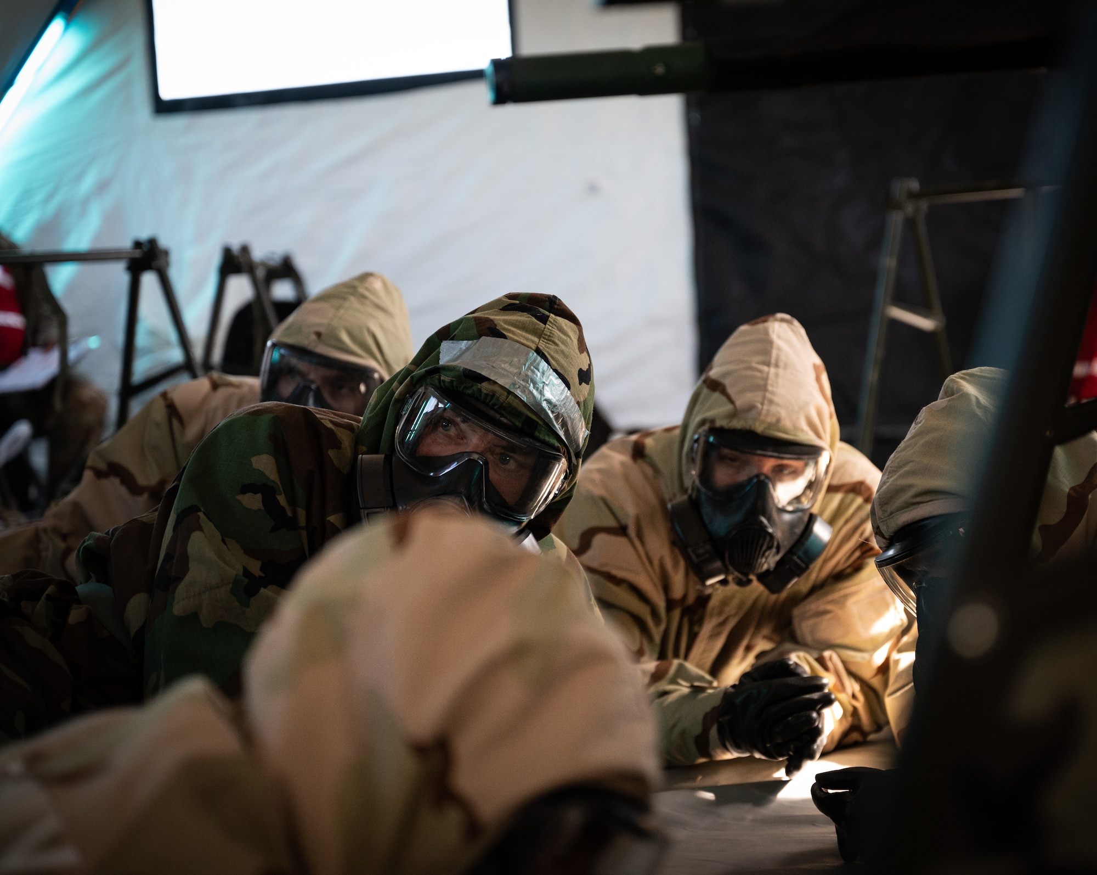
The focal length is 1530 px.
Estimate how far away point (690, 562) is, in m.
1.871
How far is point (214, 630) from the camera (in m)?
1.310
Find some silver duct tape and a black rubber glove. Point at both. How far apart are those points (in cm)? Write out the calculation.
Silver duct tape: at (521, 381), depth ≈ 150.2 cm
Black rubber glove: at (775, 713), depth ≈ 160.1 cm
Gap across the image ≈ 43.4 cm
Depth gap = 160.1 − 150.2 = 9.9 cm
Distance = √(gap across the image² + depth gap²) = √(43.4² + 9.9²) = 44.5 cm
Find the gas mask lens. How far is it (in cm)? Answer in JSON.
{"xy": [484, 448], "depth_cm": 150.9}
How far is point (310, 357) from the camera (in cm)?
215.5
